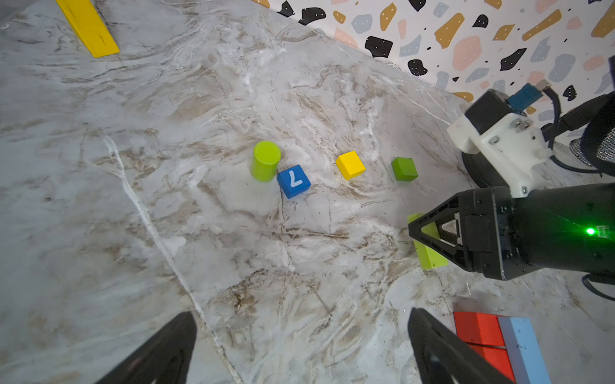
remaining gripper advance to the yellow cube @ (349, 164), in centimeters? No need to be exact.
22 cm
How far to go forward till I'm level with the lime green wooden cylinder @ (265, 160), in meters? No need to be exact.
0.16 m
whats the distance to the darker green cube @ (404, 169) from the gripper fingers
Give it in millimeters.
288 mm
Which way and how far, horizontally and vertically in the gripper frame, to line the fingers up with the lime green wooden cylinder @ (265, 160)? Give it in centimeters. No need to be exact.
left: 4 cm and up: 2 cm
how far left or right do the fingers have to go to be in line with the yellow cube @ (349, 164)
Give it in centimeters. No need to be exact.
right: 6 cm
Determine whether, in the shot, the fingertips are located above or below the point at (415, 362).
above
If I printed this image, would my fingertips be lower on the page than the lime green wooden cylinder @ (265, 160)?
yes
